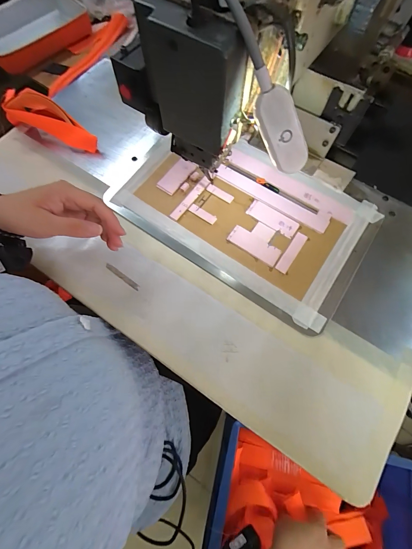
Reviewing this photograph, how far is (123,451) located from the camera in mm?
239

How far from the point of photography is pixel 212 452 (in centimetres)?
101.7

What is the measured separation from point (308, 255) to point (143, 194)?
0.272 m

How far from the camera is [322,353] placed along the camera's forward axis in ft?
1.139

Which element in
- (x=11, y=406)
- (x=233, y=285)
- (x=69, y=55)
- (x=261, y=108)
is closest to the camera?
(x=11, y=406)

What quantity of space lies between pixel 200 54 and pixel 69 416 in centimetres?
31.1

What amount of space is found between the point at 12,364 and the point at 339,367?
35.0 cm

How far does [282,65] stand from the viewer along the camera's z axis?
1.006 ft

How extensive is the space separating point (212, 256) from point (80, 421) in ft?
0.841

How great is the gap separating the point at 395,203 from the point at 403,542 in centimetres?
57.0

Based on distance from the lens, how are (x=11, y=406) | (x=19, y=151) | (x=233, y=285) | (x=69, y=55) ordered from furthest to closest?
(x=69, y=55)
(x=19, y=151)
(x=233, y=285)
(x=11, y=406)

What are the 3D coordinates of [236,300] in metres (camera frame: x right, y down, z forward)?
(0.043, 0.036, 0.376)

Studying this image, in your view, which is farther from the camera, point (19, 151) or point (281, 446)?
point (19, 151)

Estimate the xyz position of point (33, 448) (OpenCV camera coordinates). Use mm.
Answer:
(-122, 123, 191)

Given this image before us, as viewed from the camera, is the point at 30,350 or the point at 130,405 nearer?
the point at 30,350

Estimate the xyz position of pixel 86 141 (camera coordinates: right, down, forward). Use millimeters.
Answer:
(-199, -223, 449)

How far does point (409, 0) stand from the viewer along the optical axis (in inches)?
25.54

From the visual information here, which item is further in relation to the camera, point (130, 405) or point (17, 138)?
point (17, 138)

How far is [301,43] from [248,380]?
0.352 meters

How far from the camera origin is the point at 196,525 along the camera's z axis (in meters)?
0.806

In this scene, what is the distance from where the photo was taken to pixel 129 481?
245 millimetres

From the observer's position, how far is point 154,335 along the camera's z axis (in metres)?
0.355

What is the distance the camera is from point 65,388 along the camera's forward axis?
0.769 ft
